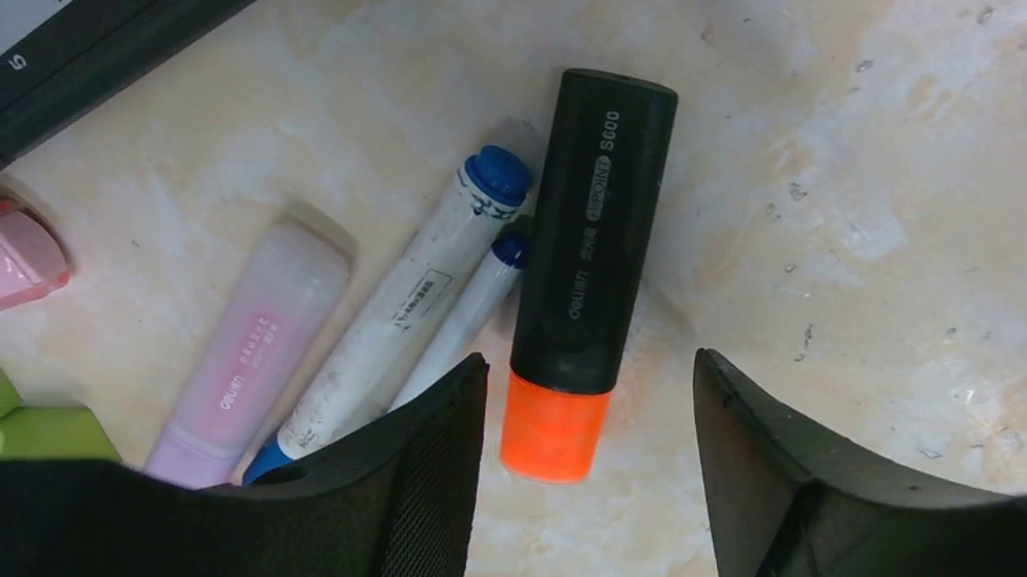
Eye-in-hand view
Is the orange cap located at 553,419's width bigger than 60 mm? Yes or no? No.
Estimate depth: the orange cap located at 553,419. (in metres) 0.150 m.
